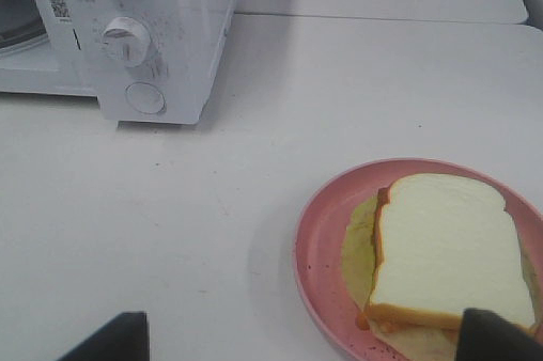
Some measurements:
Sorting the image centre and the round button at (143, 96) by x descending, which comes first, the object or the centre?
the centre
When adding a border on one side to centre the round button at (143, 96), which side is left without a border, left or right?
right
